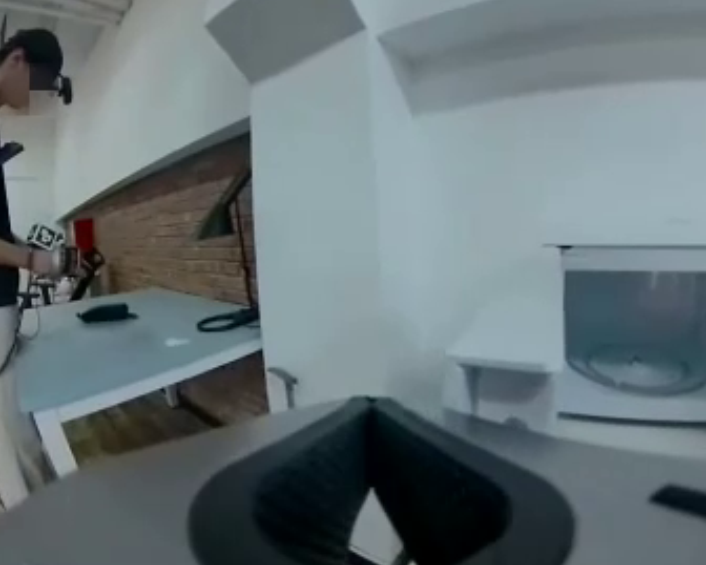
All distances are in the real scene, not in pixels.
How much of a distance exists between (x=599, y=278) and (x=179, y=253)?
171.0 cm

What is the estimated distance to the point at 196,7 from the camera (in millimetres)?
999

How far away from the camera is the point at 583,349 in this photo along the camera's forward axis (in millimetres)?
441

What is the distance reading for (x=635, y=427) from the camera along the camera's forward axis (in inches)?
12.62

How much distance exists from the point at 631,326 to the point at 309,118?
2.500 ft

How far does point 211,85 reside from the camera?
3.199 feet

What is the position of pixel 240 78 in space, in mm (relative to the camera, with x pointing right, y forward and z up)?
(-379, 881, 651)

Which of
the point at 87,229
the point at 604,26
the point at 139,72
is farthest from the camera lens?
the point at 87,229

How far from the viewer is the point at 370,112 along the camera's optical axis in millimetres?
585

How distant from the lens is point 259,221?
2.729 ft

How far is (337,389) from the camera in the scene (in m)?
0.761

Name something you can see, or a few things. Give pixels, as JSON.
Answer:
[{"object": "open microwave", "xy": [681, 326]}]

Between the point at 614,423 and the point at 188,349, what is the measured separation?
951 mm

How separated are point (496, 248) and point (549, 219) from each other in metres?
0.132

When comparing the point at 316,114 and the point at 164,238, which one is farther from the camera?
the point at 164,238

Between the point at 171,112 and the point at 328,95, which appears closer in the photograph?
the point at 328,95

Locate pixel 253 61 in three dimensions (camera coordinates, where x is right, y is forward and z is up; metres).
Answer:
(-0.279, 0.712, 0.581)

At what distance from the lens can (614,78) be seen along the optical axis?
44.7 centimetres
